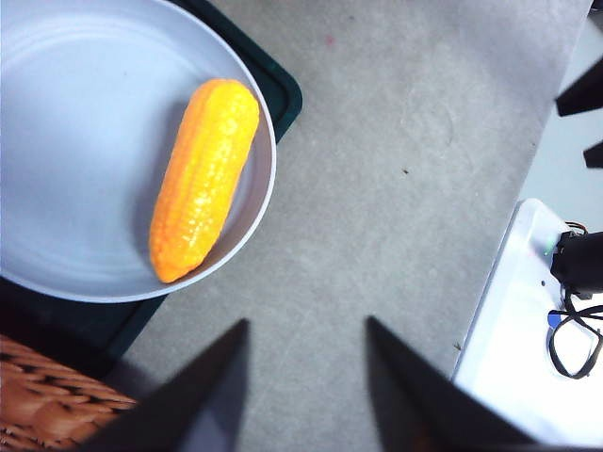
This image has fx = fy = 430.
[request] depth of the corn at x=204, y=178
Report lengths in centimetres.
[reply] About 25.9cm
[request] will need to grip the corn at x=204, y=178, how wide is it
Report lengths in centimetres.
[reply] About 4.3cm
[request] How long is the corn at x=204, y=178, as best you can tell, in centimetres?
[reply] About 13.5cm
